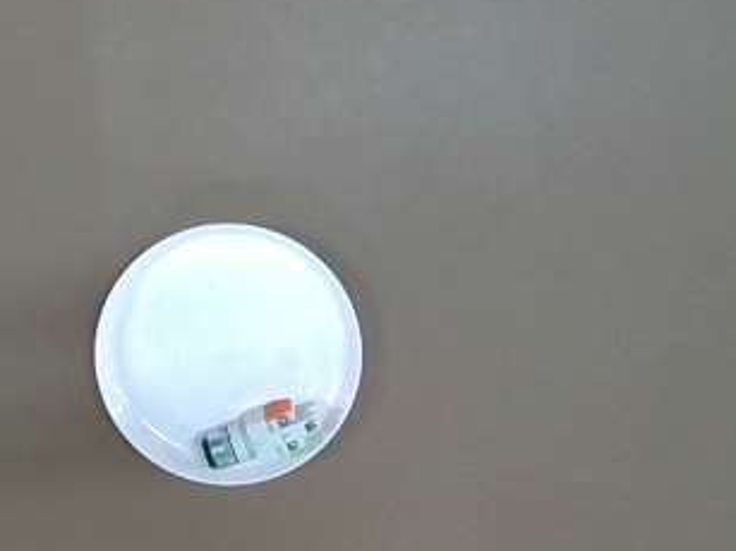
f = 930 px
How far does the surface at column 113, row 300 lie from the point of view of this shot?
62.1 centimeters
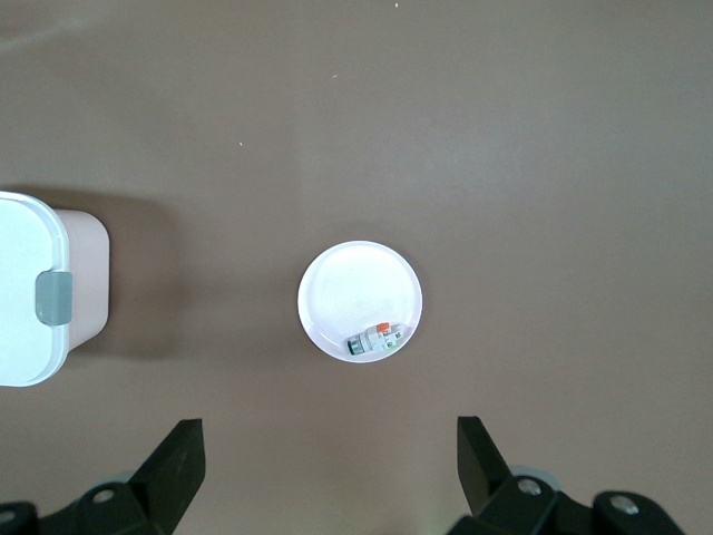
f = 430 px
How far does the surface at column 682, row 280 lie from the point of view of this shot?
64.0 centimeters
